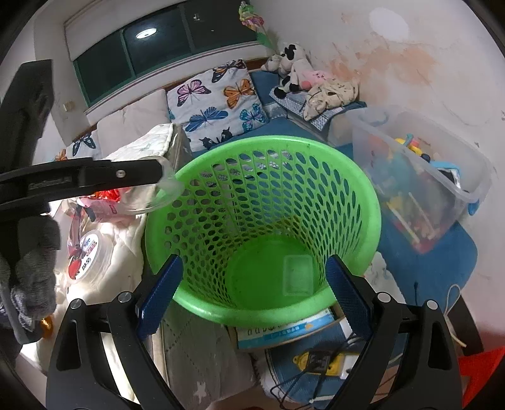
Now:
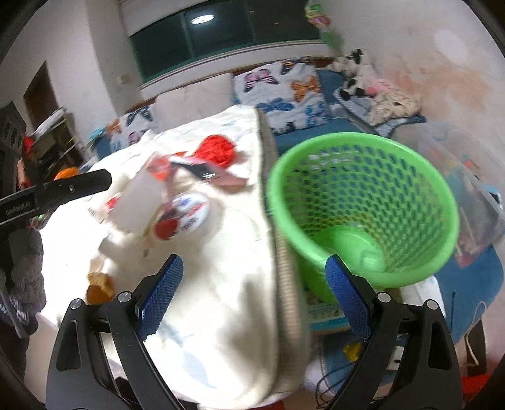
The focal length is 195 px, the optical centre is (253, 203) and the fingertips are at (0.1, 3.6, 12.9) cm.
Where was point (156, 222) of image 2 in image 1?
[70, 262]
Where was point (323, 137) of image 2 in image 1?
[218, 149]
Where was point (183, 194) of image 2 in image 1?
[88, 234]
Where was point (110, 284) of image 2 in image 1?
[51, 320]
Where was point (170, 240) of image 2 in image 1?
[75, 280]
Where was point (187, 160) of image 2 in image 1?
[84, 202]
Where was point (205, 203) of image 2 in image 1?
[97, 243]
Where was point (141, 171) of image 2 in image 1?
[60, 214]
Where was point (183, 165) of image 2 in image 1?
[83, 207]
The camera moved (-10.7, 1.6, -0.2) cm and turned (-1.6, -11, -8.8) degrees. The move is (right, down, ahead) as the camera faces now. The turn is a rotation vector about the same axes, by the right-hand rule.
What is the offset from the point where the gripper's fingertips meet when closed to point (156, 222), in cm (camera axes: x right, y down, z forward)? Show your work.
Match in image 1: (70, 262)
Lens distortion: too large to triangulate
Depth ≈ 21.8 cm
Right of the camera ≈ -12.0 cm
Down from the camera ≈ 2.4 cm
From the fingertips = (right, down, depth) - fingertips = (-12.0, 2.4, 21.8) - (0.1, 3.6, 12.9) = (-12.1, -1.2, 8.9) cm
Between the fingers? no
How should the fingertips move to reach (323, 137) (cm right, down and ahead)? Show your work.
Match in image 1: (218, 149)
Lens distortion: too large to triangulate
Depth ≈ 29.8 cm
Right of the camera ≈ 11.6 cm
Down from the camera ≈ -11.1 cm
From the fingertips = (right, down, depth) - fingertips = (11.6, -11.1, 29.8) - (0.1, 3.6, 12.9) = (11.5, -14.7, 16.9) cm
Between the fingers? no
